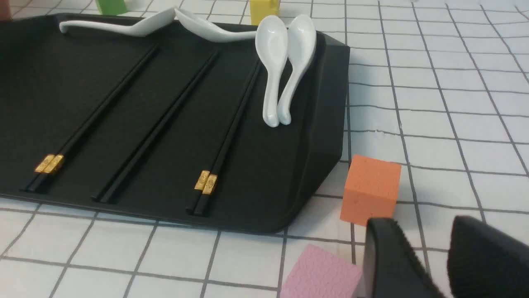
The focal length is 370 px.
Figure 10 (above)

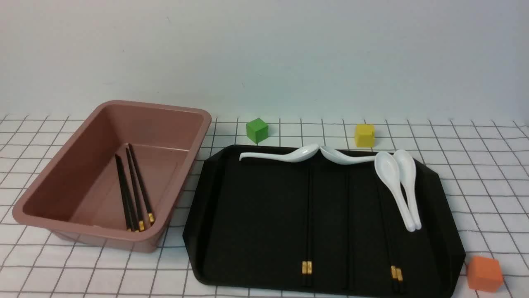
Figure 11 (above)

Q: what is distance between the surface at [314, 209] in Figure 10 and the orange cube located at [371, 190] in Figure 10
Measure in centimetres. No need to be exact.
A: Roughly 5 centimetres
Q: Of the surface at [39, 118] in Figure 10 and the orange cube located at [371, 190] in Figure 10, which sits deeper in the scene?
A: The surface at [39, 118] in Figure 10
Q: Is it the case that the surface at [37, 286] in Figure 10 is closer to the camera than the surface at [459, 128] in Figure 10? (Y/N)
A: Y
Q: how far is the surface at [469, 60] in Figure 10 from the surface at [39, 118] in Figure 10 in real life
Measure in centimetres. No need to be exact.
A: Roughly 48 centimetres
